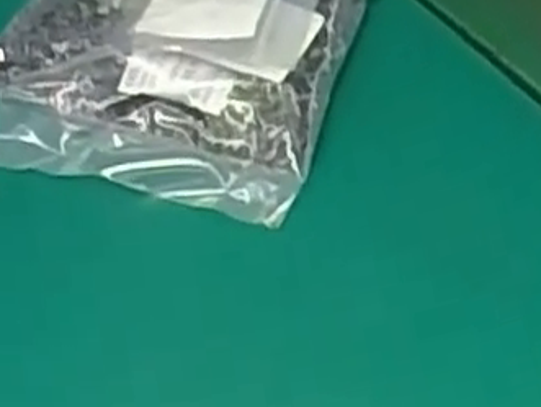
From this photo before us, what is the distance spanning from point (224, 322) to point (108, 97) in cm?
10.6

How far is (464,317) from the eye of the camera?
0.460m

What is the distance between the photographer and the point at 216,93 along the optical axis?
0.442 meters

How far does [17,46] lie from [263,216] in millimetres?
139

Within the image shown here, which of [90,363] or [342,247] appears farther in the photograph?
[90,363]

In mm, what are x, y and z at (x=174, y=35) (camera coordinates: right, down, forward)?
(-38, -67, 443)

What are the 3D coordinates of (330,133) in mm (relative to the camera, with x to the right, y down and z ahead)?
(24, -28, 452)

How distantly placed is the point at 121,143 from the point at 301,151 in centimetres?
7.1

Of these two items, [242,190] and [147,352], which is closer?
[242,190]

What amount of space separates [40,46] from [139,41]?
5.0 centimetres

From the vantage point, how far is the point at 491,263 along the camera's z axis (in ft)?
1.478

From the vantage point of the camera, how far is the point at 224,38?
0.438 m

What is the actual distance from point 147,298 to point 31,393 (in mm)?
108

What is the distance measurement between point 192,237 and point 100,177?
0.141 ft

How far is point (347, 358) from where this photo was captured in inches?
18.54

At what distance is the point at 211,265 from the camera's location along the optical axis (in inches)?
17.54

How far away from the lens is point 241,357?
0.479 metres

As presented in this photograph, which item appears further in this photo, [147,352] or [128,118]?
[147,352]

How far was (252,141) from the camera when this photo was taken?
17.26 inches

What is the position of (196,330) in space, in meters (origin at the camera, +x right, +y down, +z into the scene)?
(-0.031, 0.055, 0.476)

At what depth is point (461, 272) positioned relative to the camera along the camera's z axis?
0.453 m
